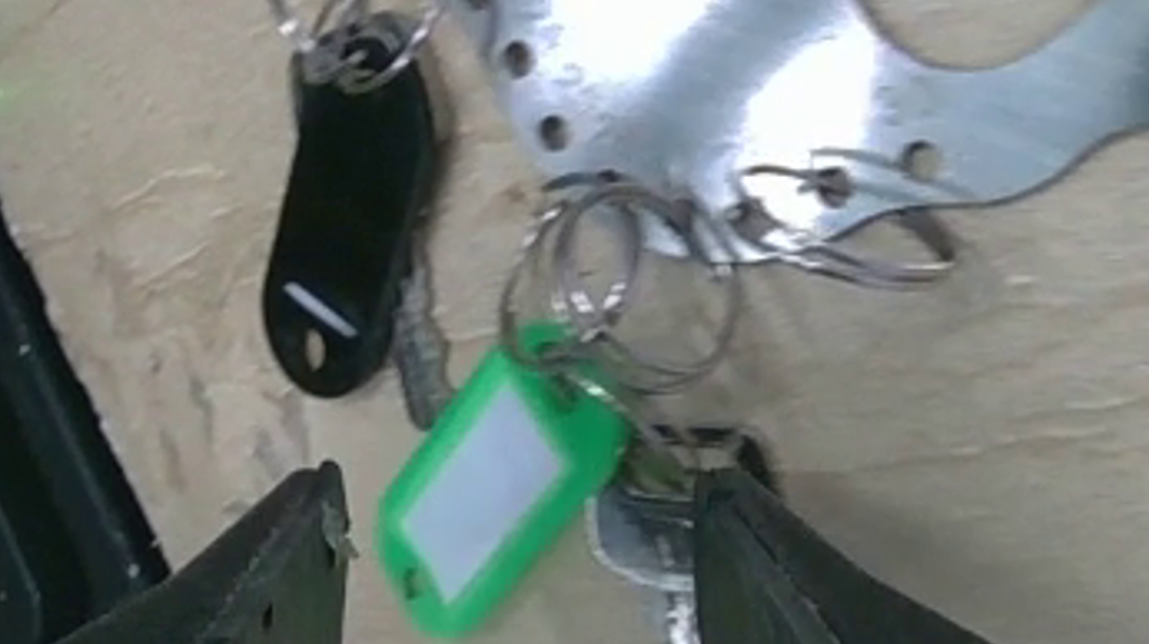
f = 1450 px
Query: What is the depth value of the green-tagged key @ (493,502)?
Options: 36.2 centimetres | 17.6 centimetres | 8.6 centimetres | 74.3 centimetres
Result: 17.6 centimetres
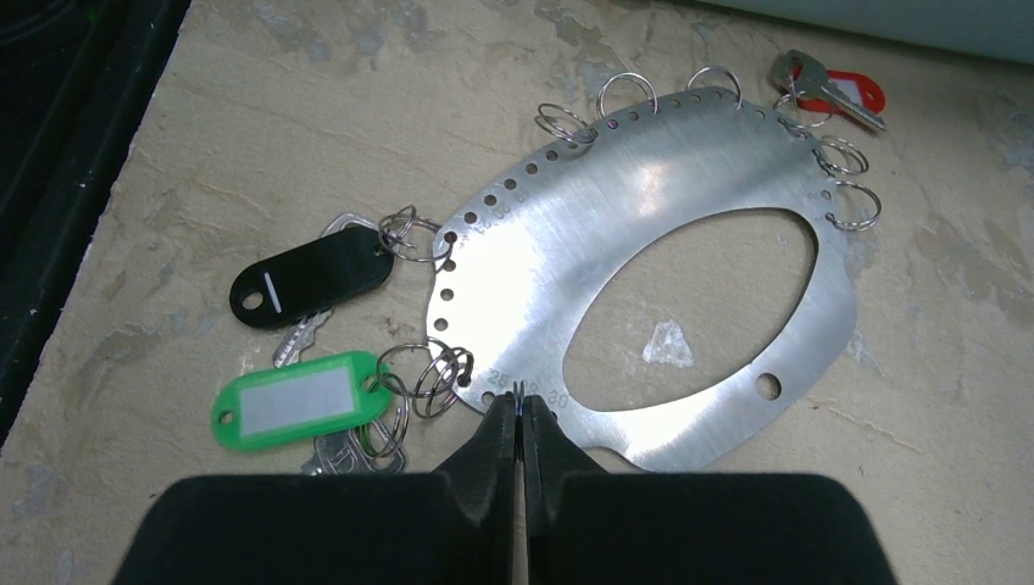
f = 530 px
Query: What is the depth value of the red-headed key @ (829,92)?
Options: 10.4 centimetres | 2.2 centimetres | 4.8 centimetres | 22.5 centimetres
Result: 22.5 centimetres
